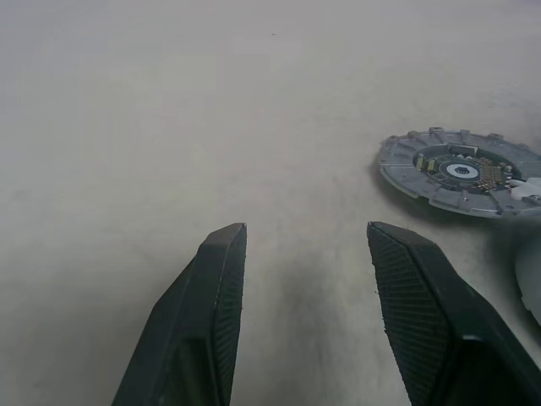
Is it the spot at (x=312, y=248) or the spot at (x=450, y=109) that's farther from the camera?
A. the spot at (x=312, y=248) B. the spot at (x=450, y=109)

B.

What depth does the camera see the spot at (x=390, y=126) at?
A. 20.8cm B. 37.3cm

A.

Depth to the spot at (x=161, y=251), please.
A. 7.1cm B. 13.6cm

B.

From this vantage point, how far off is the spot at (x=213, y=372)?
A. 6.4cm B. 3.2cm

A.

